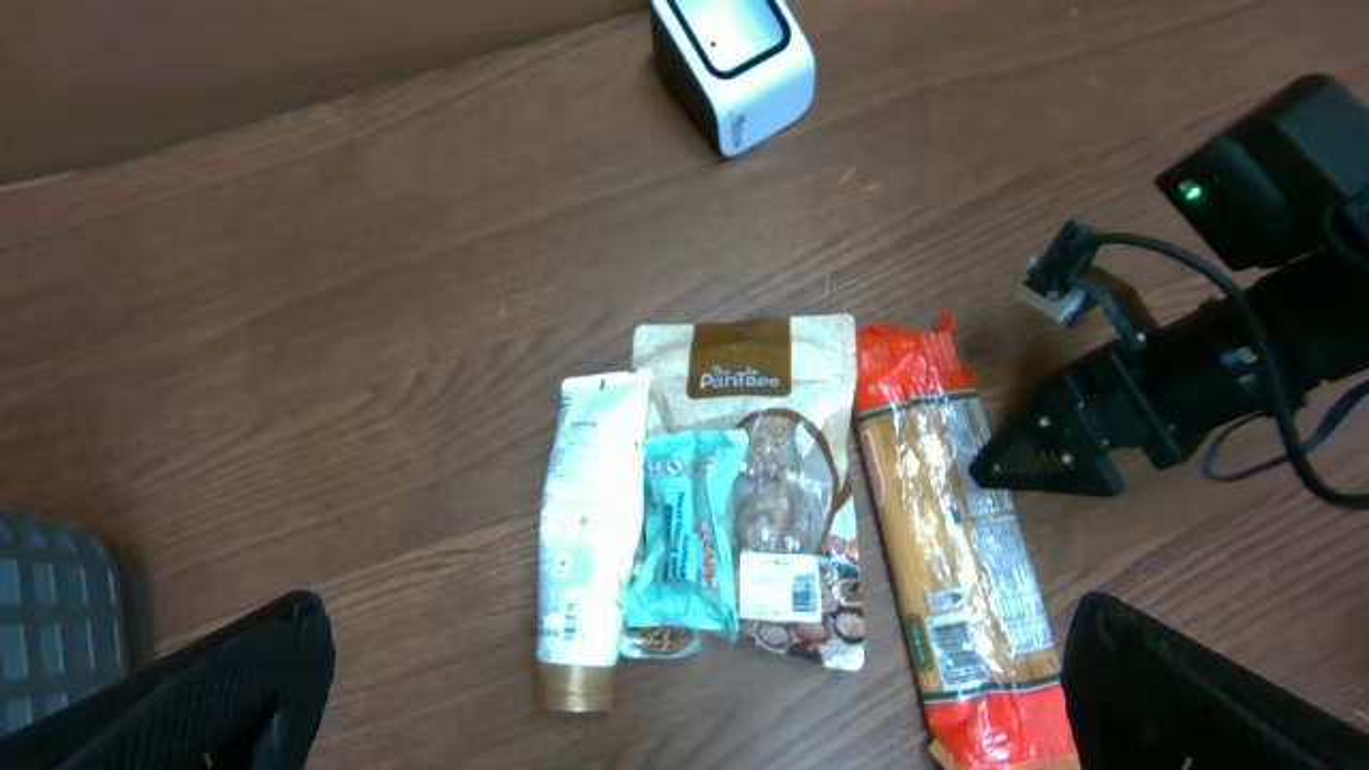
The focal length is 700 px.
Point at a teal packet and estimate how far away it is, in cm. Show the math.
Position in the image: (681, 589)
Edges: (681, 625), (690, 433)
Size in pixels = √((690 - 681)² + (625 - 433)²) = 192 px
True size ≈ 12.0 cm
Distance from the camera = focal length × true size / size in pixels = 700 × 12.0 / 192 = 43.8 cm
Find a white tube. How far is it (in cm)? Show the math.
Position in the image: (591, 495)
Edges: (578, 711), (602, 374)
Size in pixels = √((602 - 578)² + (711 - 374)²) = 338 px
True size ≈ 21.4 cm
Distance from the camera = focal length × true size / size in pixels = 700 × 21.4 / 338 = 44.3 cm
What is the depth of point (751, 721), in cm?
44.1
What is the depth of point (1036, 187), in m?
0.549
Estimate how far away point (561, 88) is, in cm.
57.7
